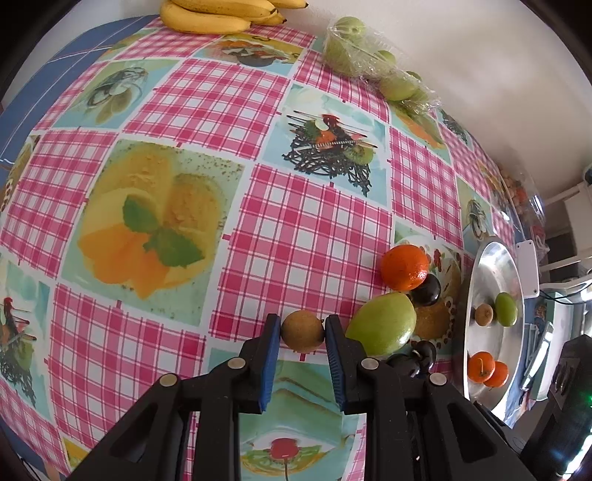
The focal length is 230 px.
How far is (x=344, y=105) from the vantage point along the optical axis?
20.3cm

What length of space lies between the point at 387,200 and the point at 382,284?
0.08 metres

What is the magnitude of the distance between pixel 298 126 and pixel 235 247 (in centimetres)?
12.2

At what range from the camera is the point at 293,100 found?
0.596 ft

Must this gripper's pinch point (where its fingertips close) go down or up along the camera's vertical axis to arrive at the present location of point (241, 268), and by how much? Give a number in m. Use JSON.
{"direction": "up", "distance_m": 0.030}

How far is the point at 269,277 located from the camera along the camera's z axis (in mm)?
144

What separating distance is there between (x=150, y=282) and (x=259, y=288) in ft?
0.23

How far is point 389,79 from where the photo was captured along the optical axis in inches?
8.00

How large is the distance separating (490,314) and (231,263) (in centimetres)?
27.8

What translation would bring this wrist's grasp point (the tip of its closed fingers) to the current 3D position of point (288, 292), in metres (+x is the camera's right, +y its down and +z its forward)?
(-0.008, -0.015, 0.015)

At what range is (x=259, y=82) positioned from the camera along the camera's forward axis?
0.17 meters

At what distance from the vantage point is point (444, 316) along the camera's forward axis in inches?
7.58

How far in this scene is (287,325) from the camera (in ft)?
0.40

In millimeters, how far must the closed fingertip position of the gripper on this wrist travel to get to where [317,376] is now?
46

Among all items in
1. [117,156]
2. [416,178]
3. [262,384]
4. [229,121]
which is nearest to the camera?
[262,384]

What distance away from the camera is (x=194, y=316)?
123 millimetres

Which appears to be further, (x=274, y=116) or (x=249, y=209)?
(x=274, y=116)

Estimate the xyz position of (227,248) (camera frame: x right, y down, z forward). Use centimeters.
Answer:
(-4.6, -0.8, 13.8)

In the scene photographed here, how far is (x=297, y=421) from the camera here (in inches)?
5.00

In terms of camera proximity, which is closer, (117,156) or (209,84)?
(117,156)

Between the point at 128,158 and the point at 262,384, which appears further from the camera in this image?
the point at 128,158

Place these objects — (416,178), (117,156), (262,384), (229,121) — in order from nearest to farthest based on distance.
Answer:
(262,384) → (117,156) → (229,121) → (416,178)

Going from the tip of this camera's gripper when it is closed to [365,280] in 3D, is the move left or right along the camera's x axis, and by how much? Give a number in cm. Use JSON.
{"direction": "right", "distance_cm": 4.9}

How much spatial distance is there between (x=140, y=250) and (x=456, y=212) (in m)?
0.33

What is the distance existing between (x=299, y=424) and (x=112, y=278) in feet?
0.52

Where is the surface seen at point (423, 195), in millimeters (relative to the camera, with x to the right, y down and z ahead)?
(136, -71, 216)

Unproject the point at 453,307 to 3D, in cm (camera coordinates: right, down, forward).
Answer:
(16.4, 5.0, 20.0)
